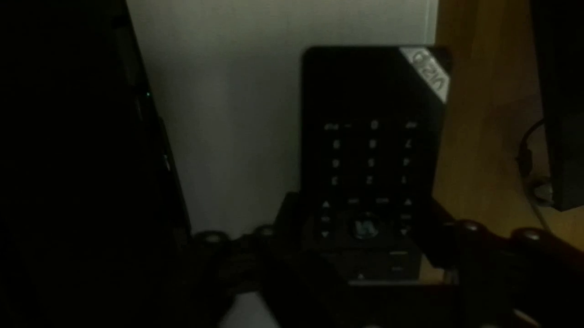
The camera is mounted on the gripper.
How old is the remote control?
The photo doesn't show how old the remote control is.
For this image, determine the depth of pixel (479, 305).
0.075 m
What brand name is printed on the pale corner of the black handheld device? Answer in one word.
Vizio
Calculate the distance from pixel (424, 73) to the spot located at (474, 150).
0.764 m
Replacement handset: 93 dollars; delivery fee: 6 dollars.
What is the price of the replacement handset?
93 dollars
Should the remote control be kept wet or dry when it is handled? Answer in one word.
Dry
